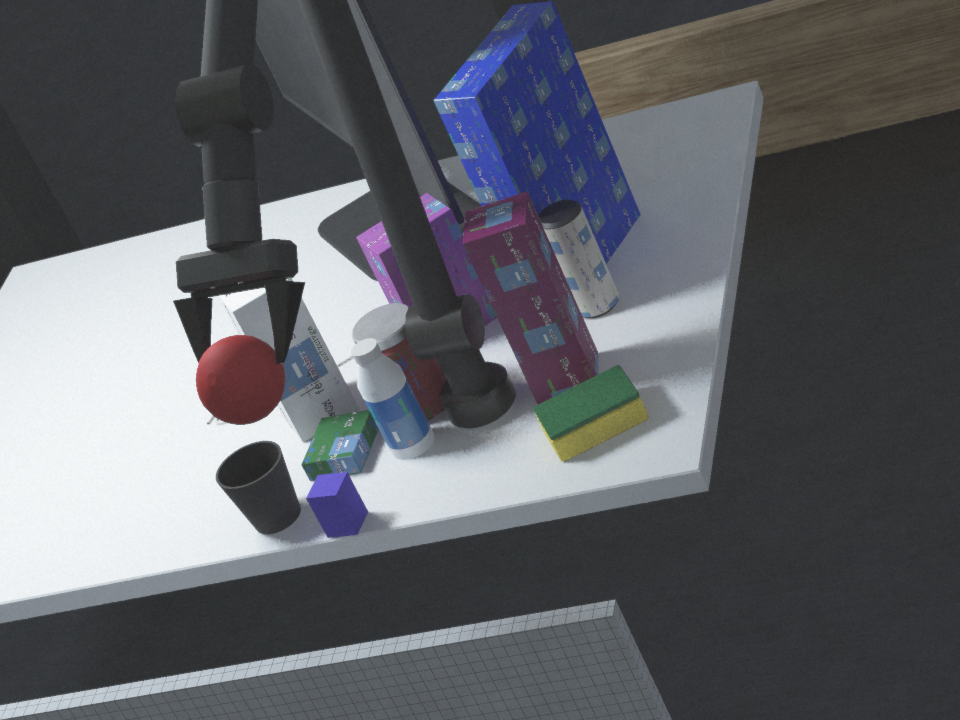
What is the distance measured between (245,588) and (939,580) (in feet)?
3.64

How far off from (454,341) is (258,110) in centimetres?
48.2

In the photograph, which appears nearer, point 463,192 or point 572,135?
point 572,135

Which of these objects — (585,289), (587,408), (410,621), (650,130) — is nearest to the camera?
(587,408)

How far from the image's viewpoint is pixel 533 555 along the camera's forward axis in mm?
3309

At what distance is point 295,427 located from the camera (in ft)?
8.58

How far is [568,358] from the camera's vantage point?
247.1 cm

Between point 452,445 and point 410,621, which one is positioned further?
point 410,621

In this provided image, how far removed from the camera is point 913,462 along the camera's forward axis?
315.2 centimetres

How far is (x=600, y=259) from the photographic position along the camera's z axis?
2575mm

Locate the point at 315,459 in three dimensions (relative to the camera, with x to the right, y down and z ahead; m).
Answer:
(-0.182, 0.110, 2.540)

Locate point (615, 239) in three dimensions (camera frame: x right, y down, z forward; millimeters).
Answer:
(159, -142, 2700)

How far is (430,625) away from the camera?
10.729 ft

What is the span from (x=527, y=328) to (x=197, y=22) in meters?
3.17

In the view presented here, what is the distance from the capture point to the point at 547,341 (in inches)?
96.81

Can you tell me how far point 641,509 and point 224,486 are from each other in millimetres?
977

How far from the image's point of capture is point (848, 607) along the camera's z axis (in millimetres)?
2970
